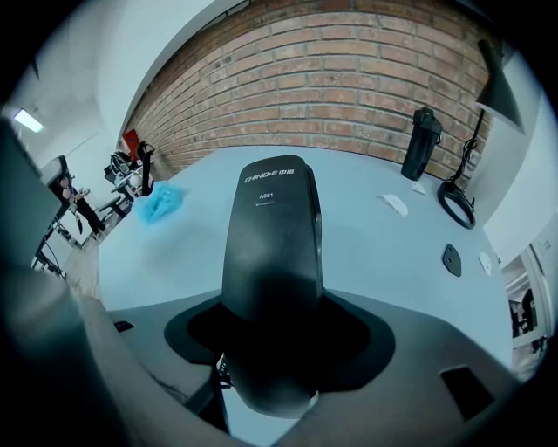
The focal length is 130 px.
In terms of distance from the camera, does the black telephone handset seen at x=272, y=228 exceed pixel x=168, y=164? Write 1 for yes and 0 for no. 0
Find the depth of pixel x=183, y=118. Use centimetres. About 64.7 centimetres.
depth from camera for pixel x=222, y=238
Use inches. About 8.9 inches.
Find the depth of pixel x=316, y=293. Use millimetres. About 74 millimetres.
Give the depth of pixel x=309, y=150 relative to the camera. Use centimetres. About 48.4 centimetres.
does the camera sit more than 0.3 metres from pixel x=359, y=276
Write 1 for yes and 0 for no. 0
